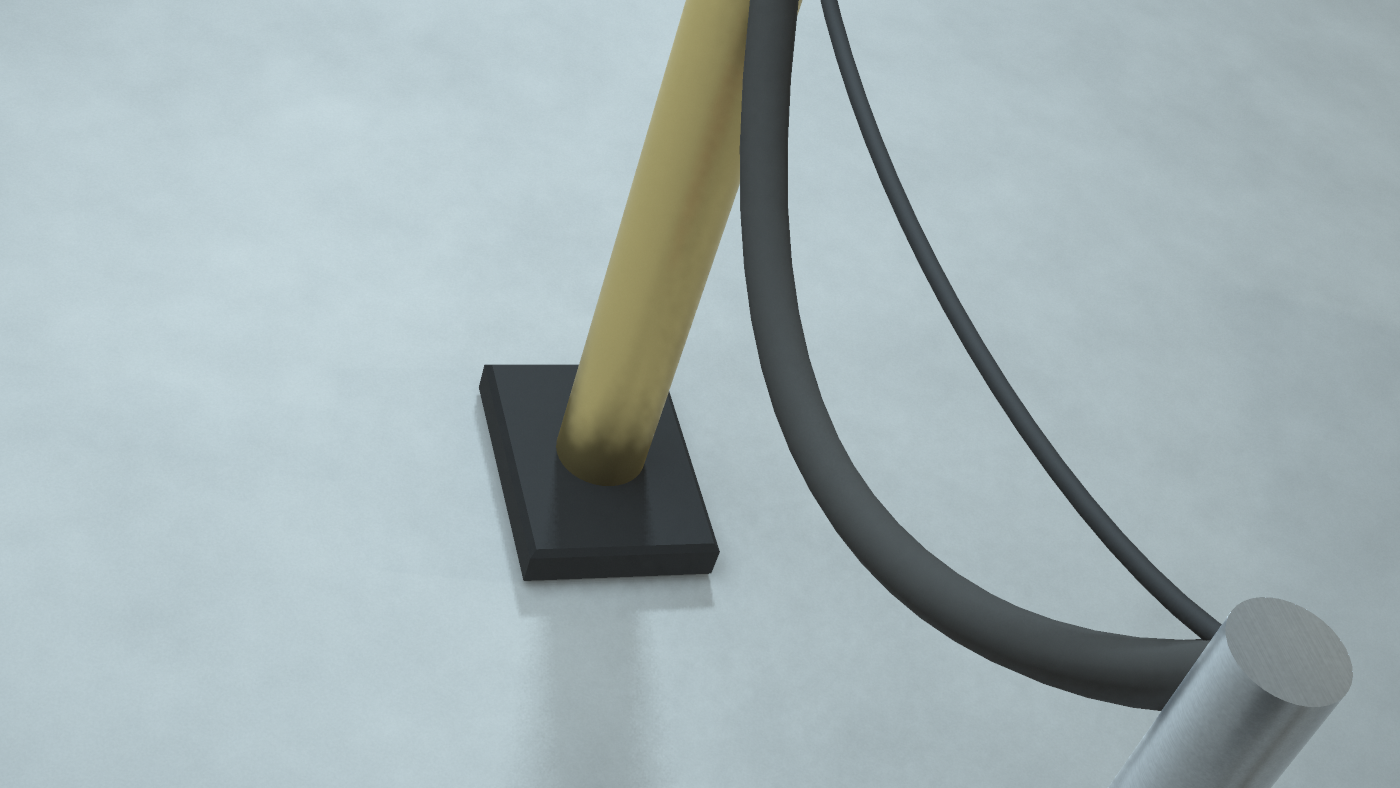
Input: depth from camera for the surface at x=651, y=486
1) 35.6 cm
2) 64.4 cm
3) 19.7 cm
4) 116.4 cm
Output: 2)
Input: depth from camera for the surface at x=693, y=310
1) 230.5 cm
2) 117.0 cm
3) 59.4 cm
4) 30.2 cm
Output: 3)
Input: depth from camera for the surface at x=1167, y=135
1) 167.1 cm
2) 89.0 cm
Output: 2)
